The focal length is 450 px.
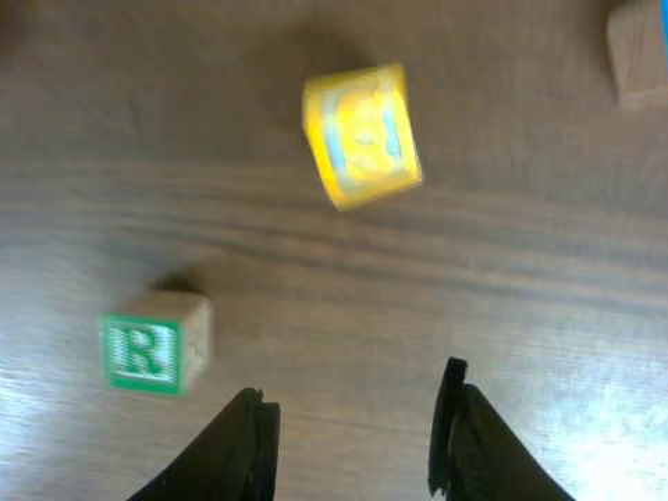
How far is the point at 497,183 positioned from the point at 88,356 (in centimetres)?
20.6

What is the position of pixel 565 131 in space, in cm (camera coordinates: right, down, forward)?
(9.4, -4.8, 18.3)

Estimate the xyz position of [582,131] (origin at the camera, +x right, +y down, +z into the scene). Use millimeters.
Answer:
(100, -48, 182)

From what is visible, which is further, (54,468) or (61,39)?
(54,468)

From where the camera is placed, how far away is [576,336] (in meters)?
0.199

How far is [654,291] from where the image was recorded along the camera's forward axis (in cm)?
19.3

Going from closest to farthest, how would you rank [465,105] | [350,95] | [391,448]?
[350,95], [465,105], [391,448]

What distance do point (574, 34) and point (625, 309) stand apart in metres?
0.116

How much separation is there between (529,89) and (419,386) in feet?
0.445

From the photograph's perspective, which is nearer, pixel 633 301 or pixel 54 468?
pixel 633 301

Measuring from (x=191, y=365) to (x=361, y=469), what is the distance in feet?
0.321

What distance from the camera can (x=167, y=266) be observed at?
0.205 m

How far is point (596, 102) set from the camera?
0.180 metres

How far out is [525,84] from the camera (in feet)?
0.592

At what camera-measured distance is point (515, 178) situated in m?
0.188

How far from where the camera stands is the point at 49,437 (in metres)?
0.227

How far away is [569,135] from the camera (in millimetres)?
183

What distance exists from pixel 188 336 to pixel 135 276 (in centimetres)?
4.5

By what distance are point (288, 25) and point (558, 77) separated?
0.110 m

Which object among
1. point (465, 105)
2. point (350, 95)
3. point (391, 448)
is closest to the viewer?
point (350, 95)

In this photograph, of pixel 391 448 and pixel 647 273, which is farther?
pixel 391 448

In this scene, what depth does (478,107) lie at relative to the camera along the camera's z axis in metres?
0.184

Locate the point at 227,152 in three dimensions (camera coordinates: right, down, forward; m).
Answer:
(-0.046, -0.042, 0.194)
